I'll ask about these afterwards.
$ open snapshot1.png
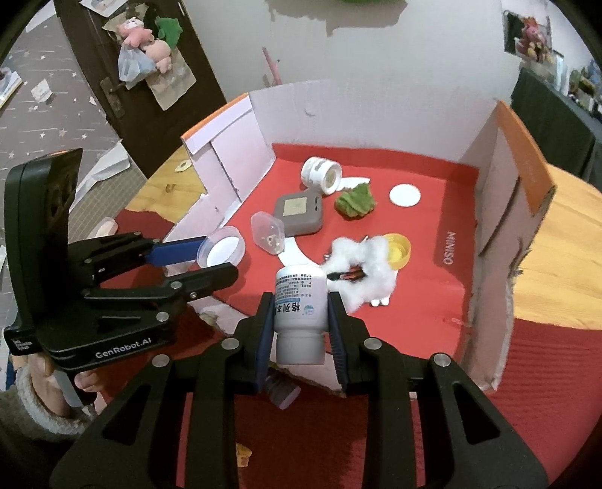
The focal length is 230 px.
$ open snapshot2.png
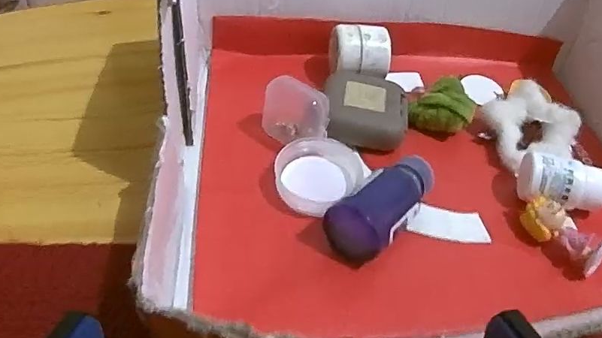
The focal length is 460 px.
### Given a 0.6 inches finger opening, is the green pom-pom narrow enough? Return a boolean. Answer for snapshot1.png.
False

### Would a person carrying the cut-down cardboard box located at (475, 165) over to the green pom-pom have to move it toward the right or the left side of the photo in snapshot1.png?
Left

